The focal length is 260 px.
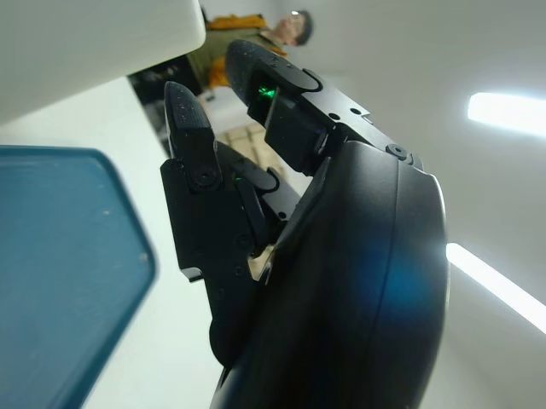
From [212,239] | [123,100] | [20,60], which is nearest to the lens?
[212,239]

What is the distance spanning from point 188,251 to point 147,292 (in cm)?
26.3

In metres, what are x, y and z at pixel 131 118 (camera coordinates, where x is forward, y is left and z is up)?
(0.466, 0.240, 0.150)

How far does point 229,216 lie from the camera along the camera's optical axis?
0.077m

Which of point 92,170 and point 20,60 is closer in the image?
point 20,60

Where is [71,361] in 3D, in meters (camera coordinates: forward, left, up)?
(0.176, 0.135, -0.114)

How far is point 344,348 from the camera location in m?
0.050

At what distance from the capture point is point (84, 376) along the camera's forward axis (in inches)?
7.06

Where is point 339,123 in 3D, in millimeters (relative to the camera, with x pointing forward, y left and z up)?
(89, -26, 27)

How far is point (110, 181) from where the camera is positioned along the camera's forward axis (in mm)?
309

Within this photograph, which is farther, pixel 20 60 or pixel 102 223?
pixel 102 223

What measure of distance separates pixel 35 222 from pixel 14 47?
0.120 m

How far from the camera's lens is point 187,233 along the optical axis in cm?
7.4

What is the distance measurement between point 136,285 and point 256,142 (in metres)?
3.204

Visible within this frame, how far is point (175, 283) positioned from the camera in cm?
38.2

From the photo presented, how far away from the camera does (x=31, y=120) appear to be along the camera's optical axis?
22.1 centimetres

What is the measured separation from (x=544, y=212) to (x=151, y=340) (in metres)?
2.723

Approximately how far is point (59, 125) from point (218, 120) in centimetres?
344.1

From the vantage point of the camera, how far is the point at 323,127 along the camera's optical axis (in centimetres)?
9.1

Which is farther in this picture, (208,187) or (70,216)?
(70,216)

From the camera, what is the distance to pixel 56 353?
0.168 m

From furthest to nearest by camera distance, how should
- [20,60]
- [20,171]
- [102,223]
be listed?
[102,223] → [20,171] → [20,60]

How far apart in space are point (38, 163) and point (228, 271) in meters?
0.233
